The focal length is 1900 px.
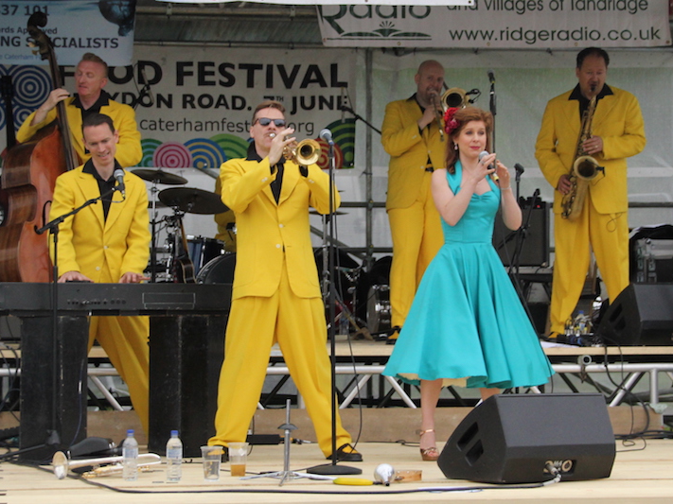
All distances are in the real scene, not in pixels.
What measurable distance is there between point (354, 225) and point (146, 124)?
6.78 ft

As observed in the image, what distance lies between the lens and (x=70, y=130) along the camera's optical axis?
515 inches

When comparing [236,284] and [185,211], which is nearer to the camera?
[236,284]

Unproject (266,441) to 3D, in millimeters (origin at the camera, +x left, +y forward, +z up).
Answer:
(409, 11061, -1104)

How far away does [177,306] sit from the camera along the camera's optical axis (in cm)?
973

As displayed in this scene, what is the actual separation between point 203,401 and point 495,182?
6.26ft

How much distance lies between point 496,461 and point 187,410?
2.72 m

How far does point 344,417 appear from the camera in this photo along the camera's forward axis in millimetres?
11696

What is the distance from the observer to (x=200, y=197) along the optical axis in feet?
46.1

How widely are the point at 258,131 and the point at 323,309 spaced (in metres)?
0.94

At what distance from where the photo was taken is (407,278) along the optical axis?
44.5ft

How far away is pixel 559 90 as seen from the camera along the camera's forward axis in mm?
16601

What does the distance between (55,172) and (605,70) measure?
14.3ft

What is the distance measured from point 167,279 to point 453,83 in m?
3.36

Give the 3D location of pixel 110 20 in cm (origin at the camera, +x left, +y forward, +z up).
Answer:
(171, 1436, 176)

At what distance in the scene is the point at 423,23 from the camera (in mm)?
14456

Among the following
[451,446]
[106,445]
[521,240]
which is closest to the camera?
[451,446]

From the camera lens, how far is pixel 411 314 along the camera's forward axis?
9.38m

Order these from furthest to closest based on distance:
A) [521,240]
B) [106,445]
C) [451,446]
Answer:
[521,240] > [106,445] > [451,446]

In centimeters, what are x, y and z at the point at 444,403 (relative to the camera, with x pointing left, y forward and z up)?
(-87, 1529, -122)

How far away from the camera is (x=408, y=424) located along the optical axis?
11775mm

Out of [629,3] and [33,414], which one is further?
[629,3]

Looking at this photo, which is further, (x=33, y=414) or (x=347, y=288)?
(x=347, y=288)
